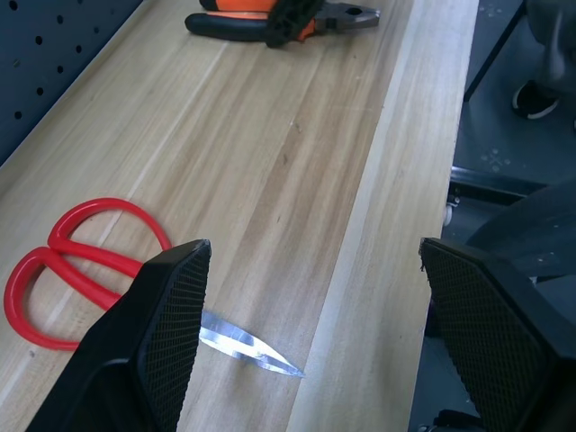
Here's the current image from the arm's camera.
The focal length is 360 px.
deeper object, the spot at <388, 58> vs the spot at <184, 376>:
the spot at <388, 58>
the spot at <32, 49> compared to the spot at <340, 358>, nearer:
the spot at <340, 358>
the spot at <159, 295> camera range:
6.9 centimetres
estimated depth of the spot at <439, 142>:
23.5 centimetres
